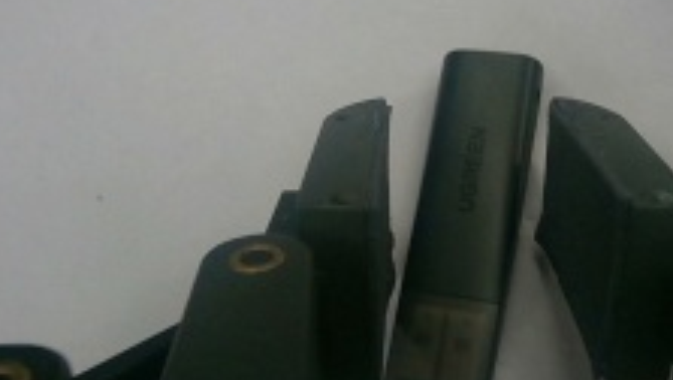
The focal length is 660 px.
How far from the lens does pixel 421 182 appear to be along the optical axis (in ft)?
0.36

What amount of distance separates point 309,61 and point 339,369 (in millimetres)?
73

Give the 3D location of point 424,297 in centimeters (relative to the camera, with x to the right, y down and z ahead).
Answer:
(1.4, 1.6, 10.0)

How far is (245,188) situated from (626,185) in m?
0.08

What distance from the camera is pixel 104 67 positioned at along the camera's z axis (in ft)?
0.49

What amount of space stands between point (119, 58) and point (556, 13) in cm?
9.3

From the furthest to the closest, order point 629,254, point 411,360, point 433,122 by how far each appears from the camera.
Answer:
1. point 433,122
2. point 411,360
3. point 629,254

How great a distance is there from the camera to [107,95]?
0.475ft

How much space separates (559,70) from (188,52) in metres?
0.08

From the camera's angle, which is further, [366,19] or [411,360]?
[366,19]

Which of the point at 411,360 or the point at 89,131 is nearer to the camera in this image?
the point at 411,360

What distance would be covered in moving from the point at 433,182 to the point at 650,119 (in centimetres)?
4.2

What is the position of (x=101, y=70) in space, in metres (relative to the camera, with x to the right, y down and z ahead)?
(-0.050, -0.026, 0.148)

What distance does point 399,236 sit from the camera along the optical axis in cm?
11.0

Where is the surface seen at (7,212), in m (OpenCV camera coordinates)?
(-0.064, 0.004, 0.138)

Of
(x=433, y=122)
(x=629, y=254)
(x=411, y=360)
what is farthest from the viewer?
(x=433, y=122)

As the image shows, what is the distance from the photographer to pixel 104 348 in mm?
121

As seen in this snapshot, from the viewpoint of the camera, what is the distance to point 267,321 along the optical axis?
0.06m

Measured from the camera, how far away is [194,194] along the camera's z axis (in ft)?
0.42

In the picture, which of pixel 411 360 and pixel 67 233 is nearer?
pixel 411 360

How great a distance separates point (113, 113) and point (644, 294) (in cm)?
11.2

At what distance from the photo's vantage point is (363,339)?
0.08 m

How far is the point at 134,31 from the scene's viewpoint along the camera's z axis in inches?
5.92
